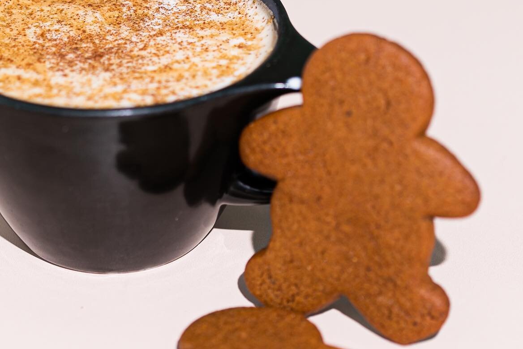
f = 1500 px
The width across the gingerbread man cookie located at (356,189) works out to 50 millimeters.
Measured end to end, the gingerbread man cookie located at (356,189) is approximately 75 millimeters.
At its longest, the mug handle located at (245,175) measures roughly 46 millimeters.
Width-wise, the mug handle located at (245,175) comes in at 25 millimeters.
